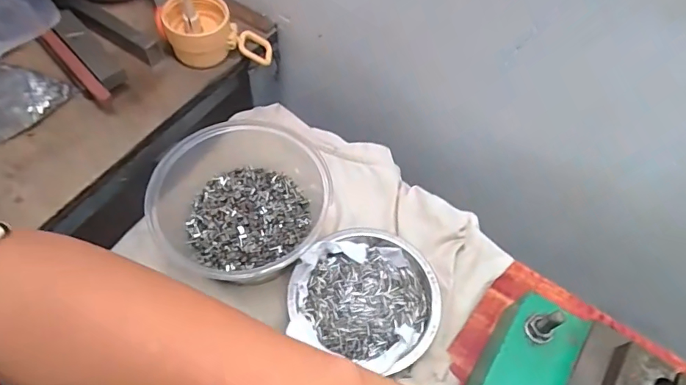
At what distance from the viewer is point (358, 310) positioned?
39.1 cm

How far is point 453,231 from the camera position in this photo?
422mm

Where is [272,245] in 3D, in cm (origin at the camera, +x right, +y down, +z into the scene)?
(-6.0, 4.5, 38.8)

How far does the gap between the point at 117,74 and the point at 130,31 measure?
0.187ft

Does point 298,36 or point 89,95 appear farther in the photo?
point 298,36

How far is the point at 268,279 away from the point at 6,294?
0.763 feet

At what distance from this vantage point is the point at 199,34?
44.6 centimetres

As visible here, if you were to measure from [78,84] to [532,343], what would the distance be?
0.459 m

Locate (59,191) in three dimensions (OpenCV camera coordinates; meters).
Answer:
(-0.250, -0.001, 0.399)

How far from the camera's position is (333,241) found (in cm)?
40.5

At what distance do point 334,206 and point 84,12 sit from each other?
33.2 centimetres

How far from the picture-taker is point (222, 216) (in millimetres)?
393

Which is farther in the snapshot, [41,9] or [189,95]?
[189,95]

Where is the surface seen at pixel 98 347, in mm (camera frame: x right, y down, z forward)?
(-105, 66, 194)

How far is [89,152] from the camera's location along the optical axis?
418 millimetres

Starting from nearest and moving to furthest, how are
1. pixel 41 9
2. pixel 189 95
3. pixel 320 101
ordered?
pixel 41 9 < pixel 189 95 < pixel 320 101

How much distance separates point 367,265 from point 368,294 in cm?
2.7

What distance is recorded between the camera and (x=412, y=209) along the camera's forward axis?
442 millimetres

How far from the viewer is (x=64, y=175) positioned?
1.328 ft

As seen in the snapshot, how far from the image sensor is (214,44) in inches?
18.11

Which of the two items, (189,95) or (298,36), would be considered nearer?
(189,95)

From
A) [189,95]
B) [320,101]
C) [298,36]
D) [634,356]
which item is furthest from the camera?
[320,101]

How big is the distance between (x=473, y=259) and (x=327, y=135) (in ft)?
0.633
